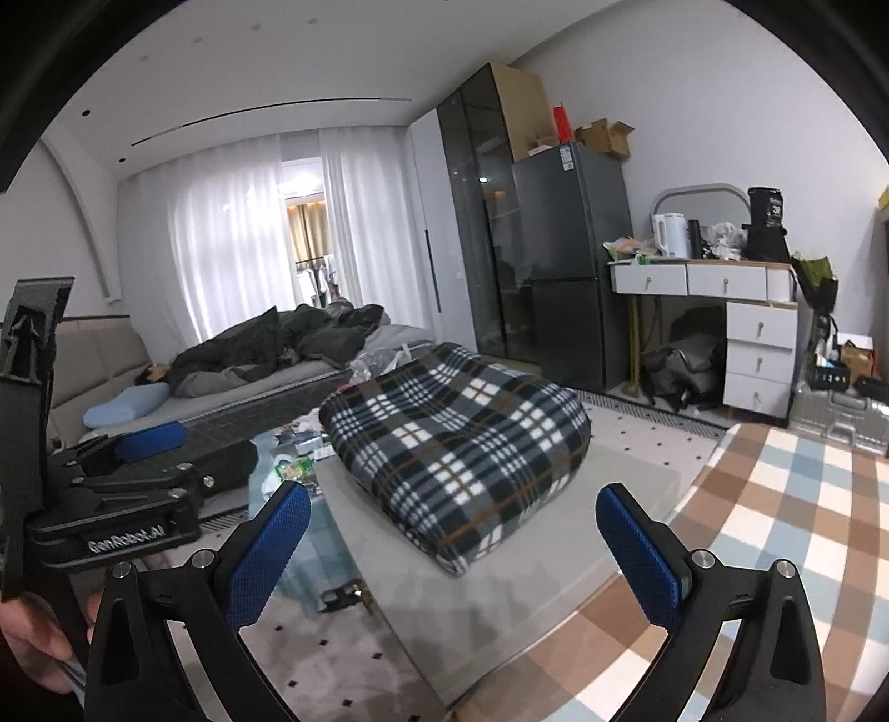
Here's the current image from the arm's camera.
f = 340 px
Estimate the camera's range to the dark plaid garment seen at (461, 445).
30.3 cm.
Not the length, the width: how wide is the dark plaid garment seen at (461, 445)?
19.8 cm.
